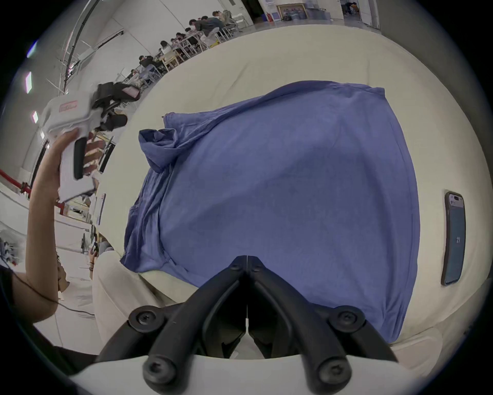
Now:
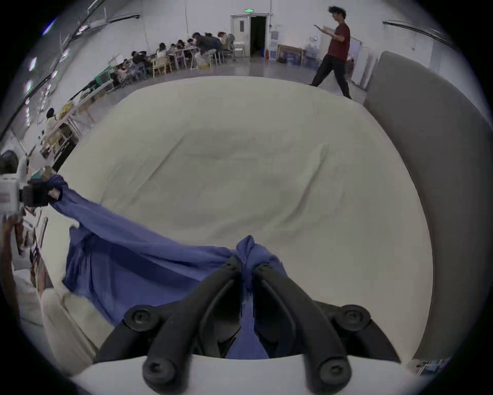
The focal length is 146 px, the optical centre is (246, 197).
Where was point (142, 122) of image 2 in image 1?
[194, 76]
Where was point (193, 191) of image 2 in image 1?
[281, 80]
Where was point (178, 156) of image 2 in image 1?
[251, 71]
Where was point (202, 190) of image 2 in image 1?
[288, 78]
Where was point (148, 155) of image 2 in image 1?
[218, 82]
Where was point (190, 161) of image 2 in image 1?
[265, 69]
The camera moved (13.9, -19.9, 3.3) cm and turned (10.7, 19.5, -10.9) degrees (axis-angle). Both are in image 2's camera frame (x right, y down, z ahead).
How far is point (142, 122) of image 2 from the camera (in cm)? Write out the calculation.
Same point in image 1: (194, 76)
Lens distortion: too large to triangulate
Depth ~ 48.2 cm
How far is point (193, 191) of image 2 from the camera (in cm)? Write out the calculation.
Same point in image 1: (281, 80)
Lens distortion: too large to triangulate
Depth ~ 30.4 cm
